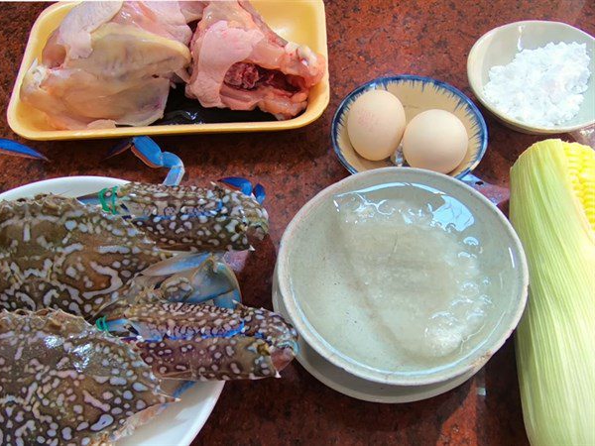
[request] Give me the direct distance from the ceramic bowl at (x=333, y=280) to the blue-rimmed dish at (x=414, y=104). Round it.
[reply] I get 19 centimeters.
[request] Depth estimate for the white ceramic plate at (x=358, y=383), please. Round it.
[reply] The white ceramic plate at (x=358, y=383) sits about 52 centimeters away.
[request] What's the range from the camera to the white egg at (x=376, y=124)? Round it.
[reply] 61 centimeters.
